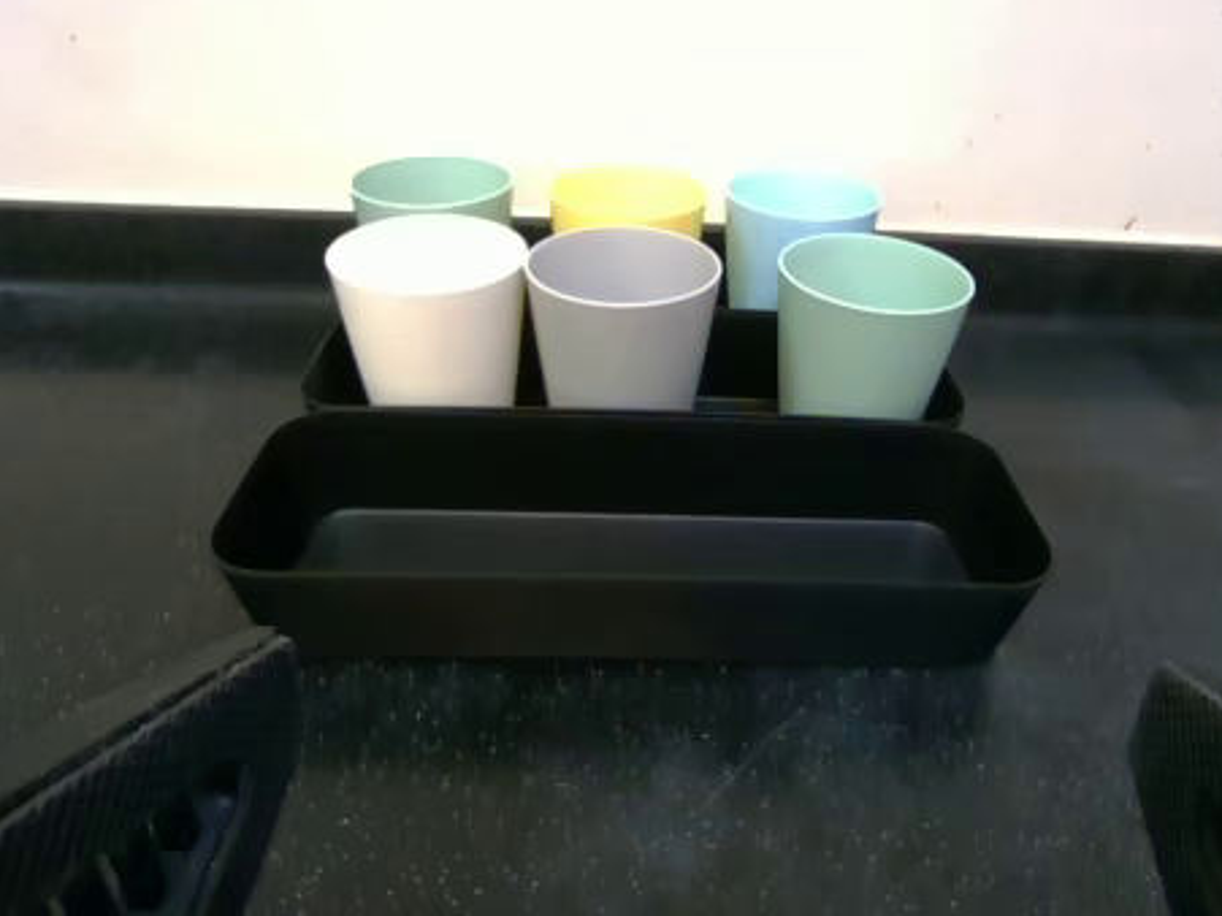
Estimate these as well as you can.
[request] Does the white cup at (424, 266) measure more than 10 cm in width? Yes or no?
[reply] no
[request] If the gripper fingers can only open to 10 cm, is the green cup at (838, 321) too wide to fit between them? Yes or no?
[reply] no
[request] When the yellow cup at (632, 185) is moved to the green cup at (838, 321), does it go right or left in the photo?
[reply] right
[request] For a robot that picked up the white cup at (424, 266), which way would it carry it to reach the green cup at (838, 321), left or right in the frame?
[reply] right
